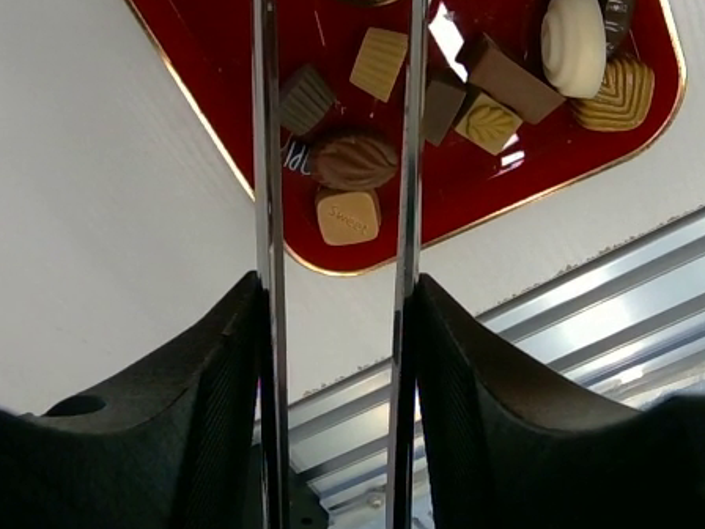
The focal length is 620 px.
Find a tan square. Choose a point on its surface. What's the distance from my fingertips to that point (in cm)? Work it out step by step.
Where the fingertips would meet: at (336, 291), depth ≈ 14.9 cm
Tan square: at (383, 51), depth ≈ 22.2 cm
Ahead = object depth - fingertip depth = 22.2 - 14.9 = 7.3 cm
Right of the fingertips ≈ 1.5 cm
Down from the fingertips ≈ -7.7 cm
Total distance = √(ahead² + right² + down²) = √(7.3² + 1.5² + (-7.7)²) = 10.7 cm
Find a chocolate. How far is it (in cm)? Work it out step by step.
Pixel: (515, 87)
Edge pixels: (465, 49), (547, 115)
Span in the image = √((547 - 465)² + (115 - 49)²) = 105 px
Real span ≈ 3.9 cm
Depth = focal length × real span / span in the image = 620 × 3.9 / 105 = 23.0 cm
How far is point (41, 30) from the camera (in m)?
0.238
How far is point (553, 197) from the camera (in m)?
0.265
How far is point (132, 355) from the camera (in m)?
0.309
